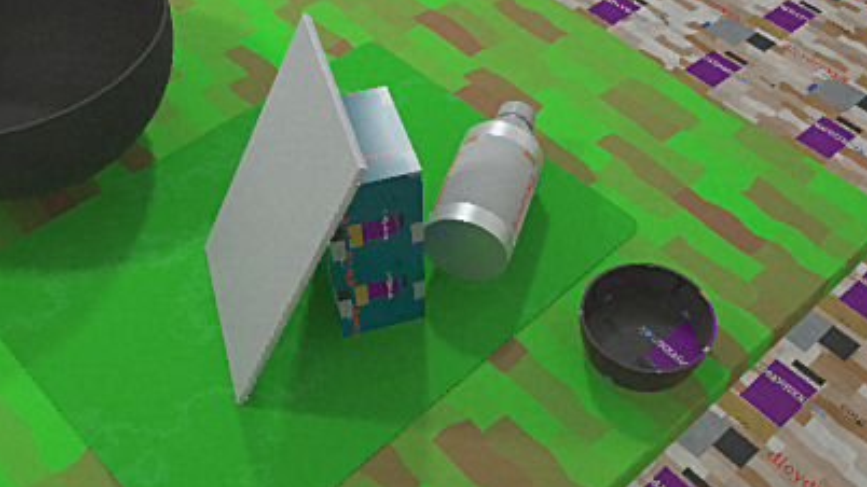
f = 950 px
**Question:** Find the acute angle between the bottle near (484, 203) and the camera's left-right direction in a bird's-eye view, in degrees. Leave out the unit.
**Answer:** 72

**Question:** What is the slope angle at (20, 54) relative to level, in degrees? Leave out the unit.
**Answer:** 47

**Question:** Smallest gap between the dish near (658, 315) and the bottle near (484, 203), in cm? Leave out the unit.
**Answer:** 5.5

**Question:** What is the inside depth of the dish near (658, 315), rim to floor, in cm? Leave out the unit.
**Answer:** 2.8

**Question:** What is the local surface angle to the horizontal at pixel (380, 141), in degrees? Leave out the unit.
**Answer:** 0

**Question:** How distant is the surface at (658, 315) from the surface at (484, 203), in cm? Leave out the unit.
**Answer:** 14.4

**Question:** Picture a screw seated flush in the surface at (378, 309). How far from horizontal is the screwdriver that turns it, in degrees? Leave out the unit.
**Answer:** 0

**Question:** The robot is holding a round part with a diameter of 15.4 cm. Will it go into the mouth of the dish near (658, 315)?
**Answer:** No.

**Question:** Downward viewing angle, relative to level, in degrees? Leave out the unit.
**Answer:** 50

